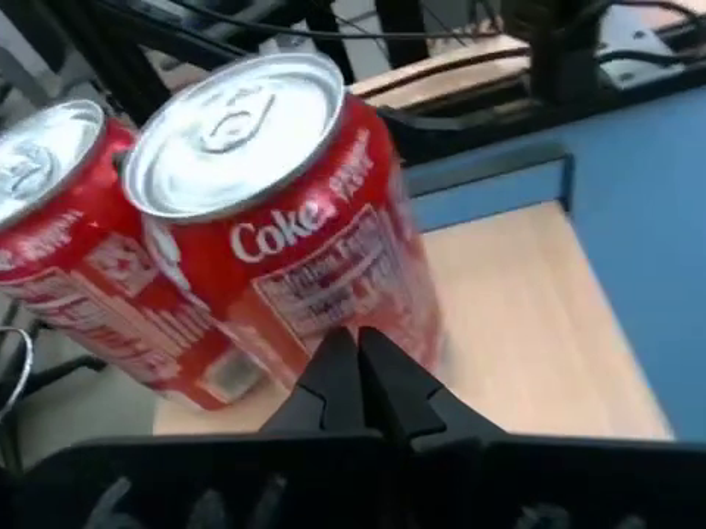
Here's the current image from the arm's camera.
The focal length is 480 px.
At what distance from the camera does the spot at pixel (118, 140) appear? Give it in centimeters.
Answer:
12.9 centimeters
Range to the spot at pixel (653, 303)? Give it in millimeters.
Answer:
329 millimeters
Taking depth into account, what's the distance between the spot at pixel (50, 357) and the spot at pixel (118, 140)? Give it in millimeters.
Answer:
1997 millimeters
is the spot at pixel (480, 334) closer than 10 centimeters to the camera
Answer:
Nope
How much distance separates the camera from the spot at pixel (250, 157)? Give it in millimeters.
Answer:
104 millimeters
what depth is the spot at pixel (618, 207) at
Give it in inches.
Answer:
15.0 inches
